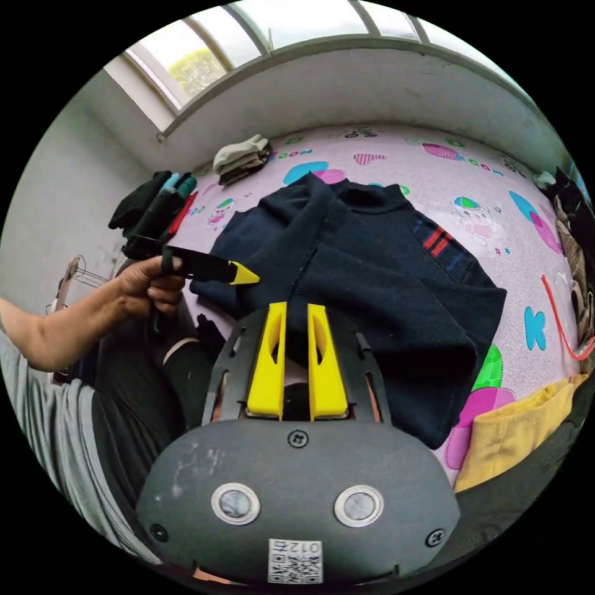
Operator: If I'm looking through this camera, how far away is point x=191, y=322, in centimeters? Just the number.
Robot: 34.8
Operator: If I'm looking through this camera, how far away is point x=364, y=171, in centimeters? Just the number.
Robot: 40.4
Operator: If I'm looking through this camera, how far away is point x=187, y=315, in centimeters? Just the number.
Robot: 35.4
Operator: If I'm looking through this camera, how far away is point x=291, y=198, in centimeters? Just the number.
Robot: 40.8
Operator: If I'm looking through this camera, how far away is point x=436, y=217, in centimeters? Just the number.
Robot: 28.1
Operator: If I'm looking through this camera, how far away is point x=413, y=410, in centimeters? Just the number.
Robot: 16.6
